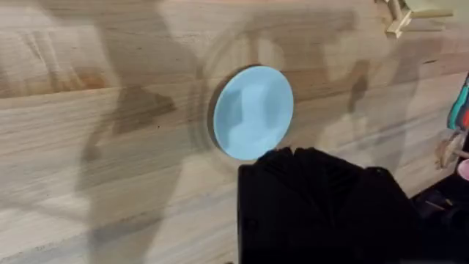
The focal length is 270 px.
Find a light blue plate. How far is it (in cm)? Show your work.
Location: (253, 114)
Endpoints: (236, 157), (270, 68)
Size in the image = √((270 − 236)² + (157 − 68)²) = 95 px
Actual size ≈ 11.3 cm
Distance = focal length × actual size ÷ size in the image = 270 × 11.3 ÷ 95 = 32.1 cm
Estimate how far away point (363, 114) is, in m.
0.45
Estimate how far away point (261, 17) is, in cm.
28.9
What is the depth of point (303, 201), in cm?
14.2
